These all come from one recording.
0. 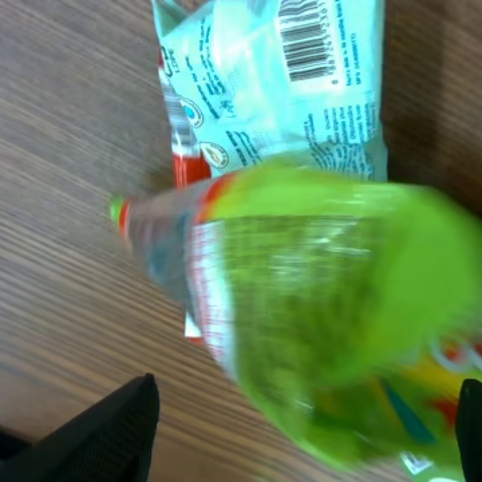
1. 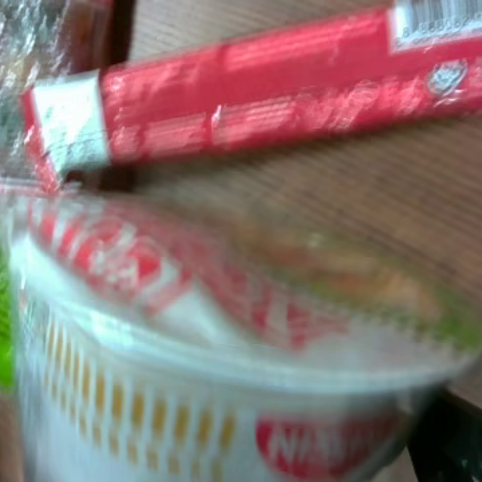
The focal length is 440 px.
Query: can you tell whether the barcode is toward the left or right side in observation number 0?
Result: right
